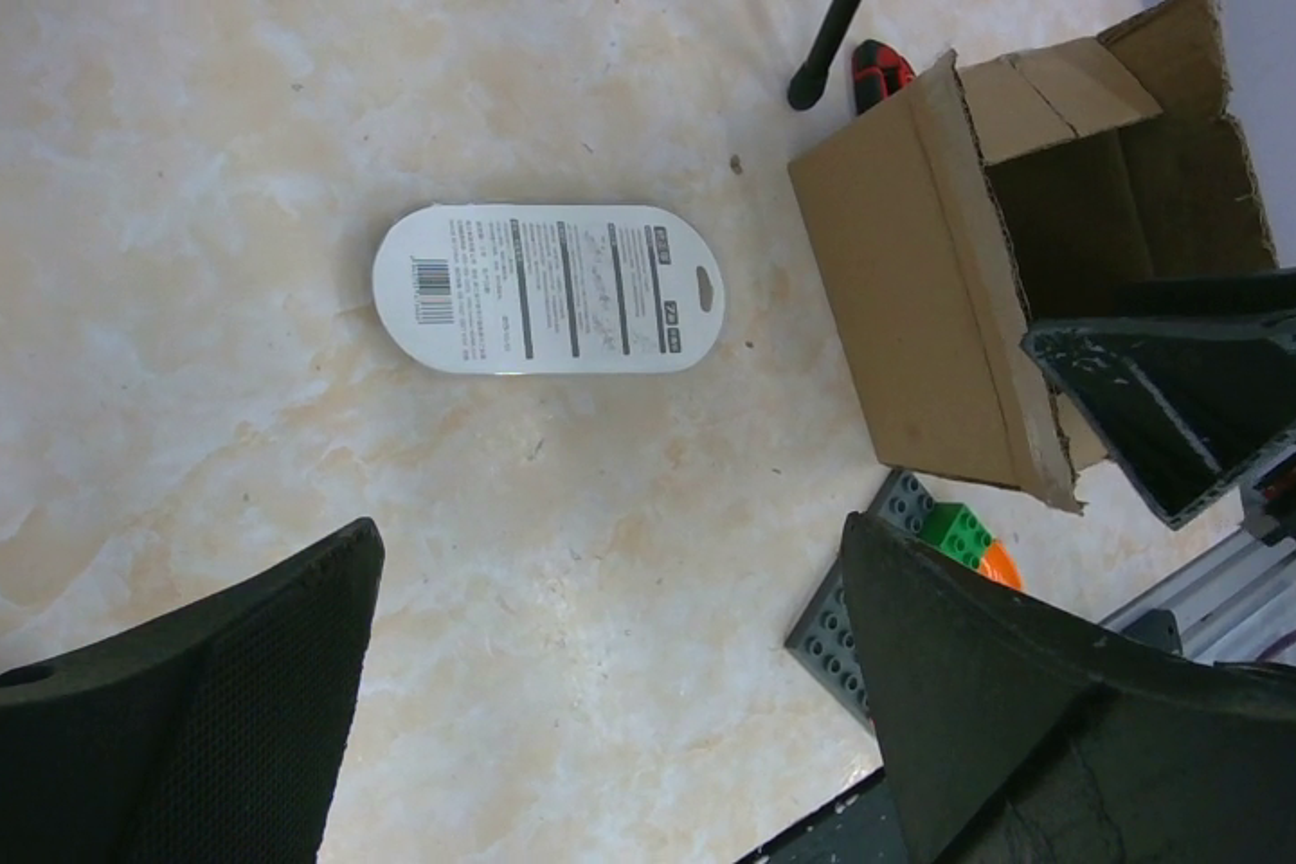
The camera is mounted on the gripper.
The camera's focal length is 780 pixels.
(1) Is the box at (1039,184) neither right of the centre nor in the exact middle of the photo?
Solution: No.
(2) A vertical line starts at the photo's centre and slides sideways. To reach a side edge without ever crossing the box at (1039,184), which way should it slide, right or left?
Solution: Left.
